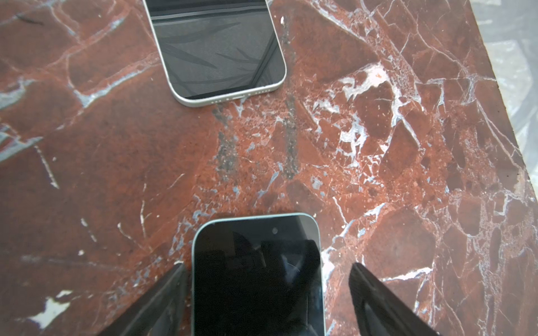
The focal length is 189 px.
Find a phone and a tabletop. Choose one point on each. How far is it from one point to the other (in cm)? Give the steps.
Phone: pixel (258, 275), depth ≈ 10.3 cm
Tabletop: pixel (87, 175), depth ≈ 9.1 cm
Offset across the image ≈ 9.7 cm
Depth offset = 10.3 - 9.1 = 1.2 cm
Straight-line distance = √(offset across the image² + depth offset²) = √(9.7² + 1.2²) = 9.8 cm
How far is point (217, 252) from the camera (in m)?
0.098
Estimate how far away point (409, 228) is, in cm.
14.9
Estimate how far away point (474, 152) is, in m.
0.186
